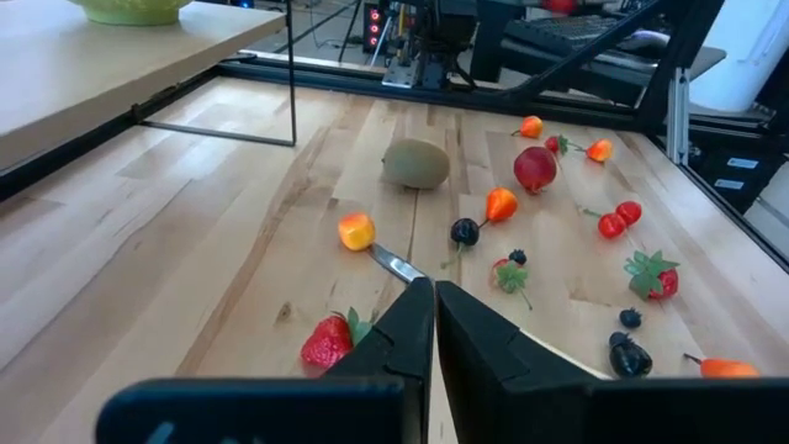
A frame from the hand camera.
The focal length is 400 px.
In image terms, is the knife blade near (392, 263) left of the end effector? yes
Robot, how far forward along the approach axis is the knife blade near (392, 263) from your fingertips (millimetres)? 203 mm
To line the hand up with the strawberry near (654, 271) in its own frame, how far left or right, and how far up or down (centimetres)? 19.8 cm to the right, then 9.0 cm down
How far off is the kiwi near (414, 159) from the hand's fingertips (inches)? 12.5 in
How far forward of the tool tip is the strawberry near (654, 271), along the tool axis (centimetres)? 19.5 cm
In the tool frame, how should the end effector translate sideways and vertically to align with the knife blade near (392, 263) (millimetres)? 15 mm to the left, then 86 mm down
